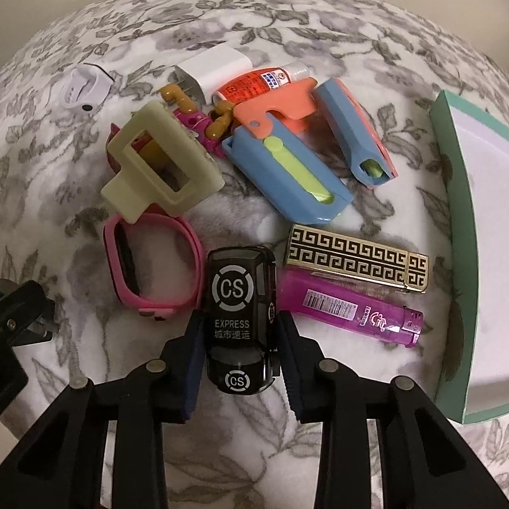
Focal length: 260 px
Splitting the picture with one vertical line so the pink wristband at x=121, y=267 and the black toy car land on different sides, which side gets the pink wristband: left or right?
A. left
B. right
A. left
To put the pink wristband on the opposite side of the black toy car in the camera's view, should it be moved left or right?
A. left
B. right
B. right
